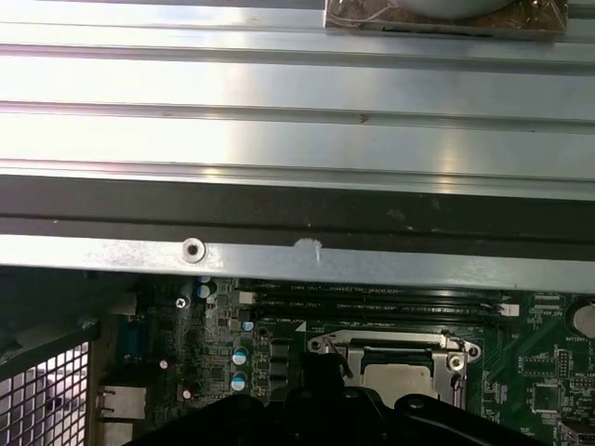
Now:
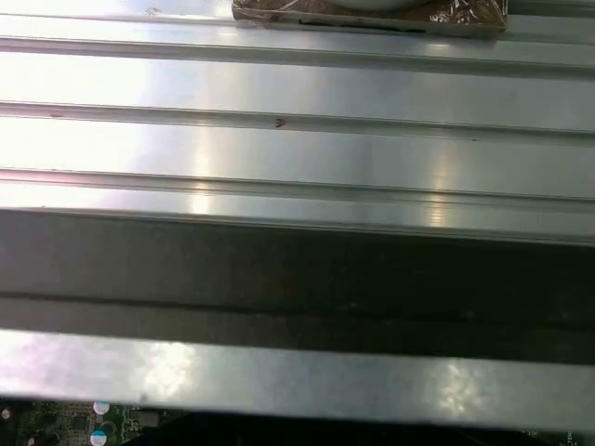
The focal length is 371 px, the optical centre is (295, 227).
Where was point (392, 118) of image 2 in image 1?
[463, 113]
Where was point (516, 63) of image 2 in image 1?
[572, 63]
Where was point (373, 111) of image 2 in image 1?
[446, 108]
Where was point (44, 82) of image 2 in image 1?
[158, 85]
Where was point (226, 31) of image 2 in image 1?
[316, 37]
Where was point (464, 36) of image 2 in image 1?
[526, 39]
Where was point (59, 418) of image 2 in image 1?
[200, 369]
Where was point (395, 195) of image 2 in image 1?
[465, 180]
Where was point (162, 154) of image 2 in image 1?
[264, 148]
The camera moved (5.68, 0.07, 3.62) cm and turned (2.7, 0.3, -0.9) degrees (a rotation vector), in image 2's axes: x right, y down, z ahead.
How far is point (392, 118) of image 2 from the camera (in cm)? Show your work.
Same point in image 1: (463, 113)
Lens distortion: small
Corrected for the turn = (463, 113) rotated by (-2.7, -0.3, 0.9) degrees = (460, 135)
Disparity in x = 460 − 392 = 68 px
Pixels from centre = 460 − 295 = 165 px
Depth = (focal length × move right − pixels from centre × move ahead) ÷ disparity = (371 × 5.68 − 165 × 3.62) ÷ 68 = (2107.28 − 597.3) ÷ 68 = 1509.98 ÷ 68 = 22.2 cm
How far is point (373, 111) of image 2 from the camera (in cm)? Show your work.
Same point in image 1: (446, 108)
Lens distortion: small
Corrected for the turn = (446, 108) rotated by (-2.7, -0.3, 0.9) degrees = (443, 130)
Disparity in x = 443 − 373 = 70 px
Pixels from centre = 443 − 295 = 148 px
Depth = (focal length × move right − pixels from centre × move ahead) ÷ disparity = (371 × 5.68 − 148 × 3.62) ÷ 70 = (2107.28 − 535.76) ÷ 70 = 1571.52 ÷ 70 = 22.5 cm
